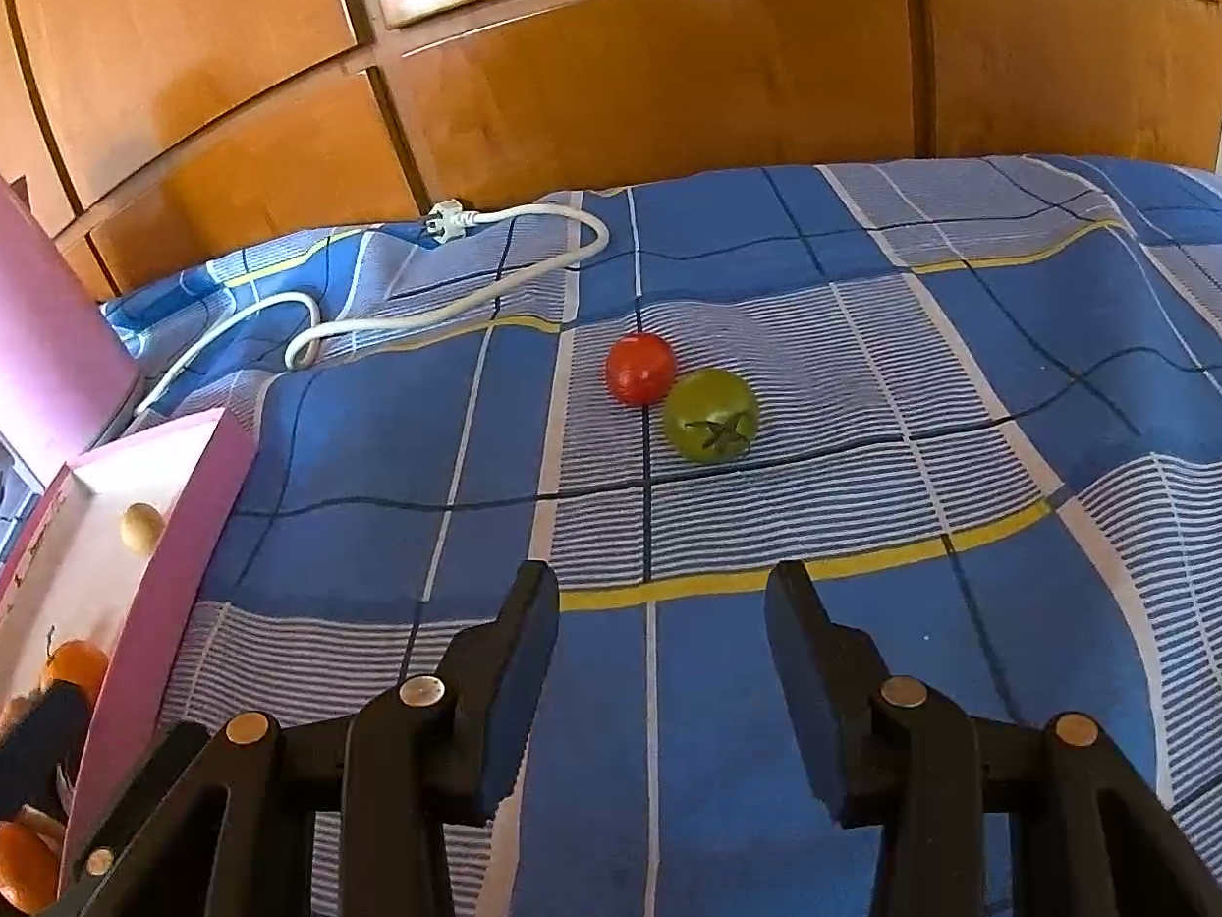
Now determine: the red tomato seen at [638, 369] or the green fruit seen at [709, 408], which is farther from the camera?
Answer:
the red tomato
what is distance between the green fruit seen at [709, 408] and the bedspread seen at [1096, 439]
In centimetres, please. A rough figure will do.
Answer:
14 cm
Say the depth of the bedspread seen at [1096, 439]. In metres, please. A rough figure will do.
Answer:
0.17 m
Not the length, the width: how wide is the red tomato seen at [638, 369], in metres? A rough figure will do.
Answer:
0.03 m
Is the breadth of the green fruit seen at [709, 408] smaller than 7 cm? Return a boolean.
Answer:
true
